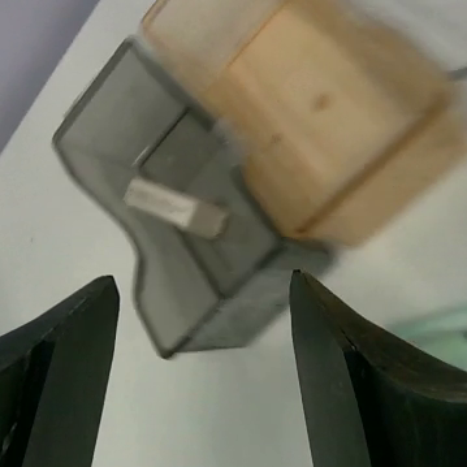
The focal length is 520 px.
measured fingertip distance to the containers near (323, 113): 6 inches
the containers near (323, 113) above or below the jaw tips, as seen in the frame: above
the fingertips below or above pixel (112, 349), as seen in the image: above
